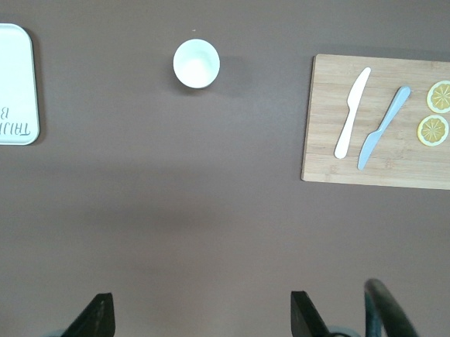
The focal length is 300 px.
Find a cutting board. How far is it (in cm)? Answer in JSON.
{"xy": [401, 162], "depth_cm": 58.5}
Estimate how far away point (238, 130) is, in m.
0.590
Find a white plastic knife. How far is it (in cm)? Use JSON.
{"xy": [356, 91], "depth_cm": 56.1}
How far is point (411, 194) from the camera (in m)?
0.608
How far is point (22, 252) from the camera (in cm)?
63.6
